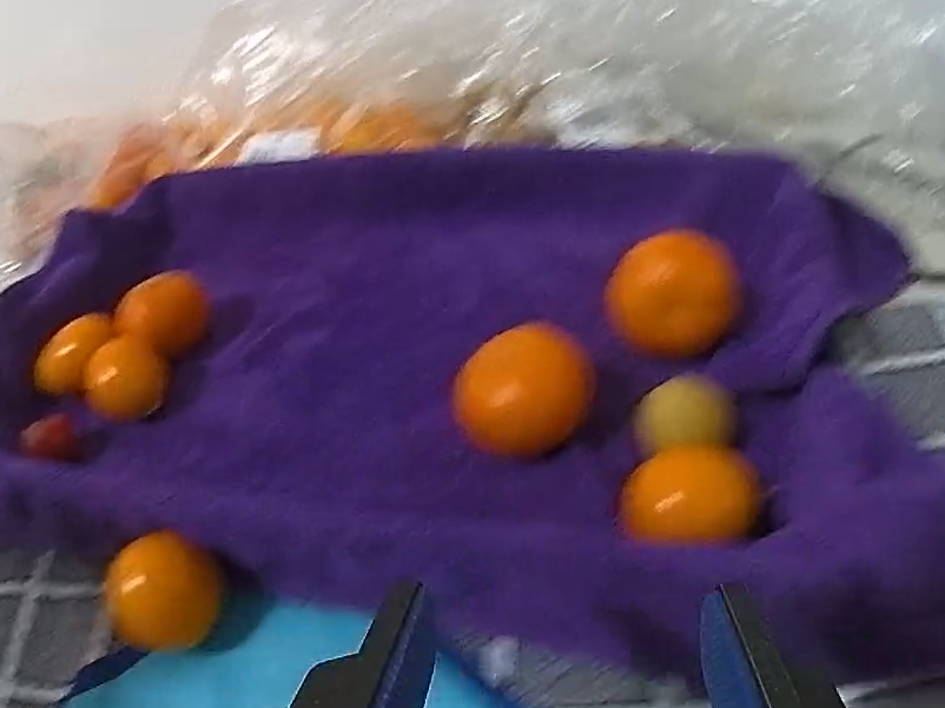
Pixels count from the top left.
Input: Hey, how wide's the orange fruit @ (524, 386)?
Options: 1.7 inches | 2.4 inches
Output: 1.7 inches
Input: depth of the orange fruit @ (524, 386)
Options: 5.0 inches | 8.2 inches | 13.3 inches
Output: 8.2 inches
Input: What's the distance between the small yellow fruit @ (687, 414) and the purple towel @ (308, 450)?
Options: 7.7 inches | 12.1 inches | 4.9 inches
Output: 4.9 inches
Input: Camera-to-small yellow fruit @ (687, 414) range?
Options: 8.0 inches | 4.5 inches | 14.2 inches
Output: 8.0 inches
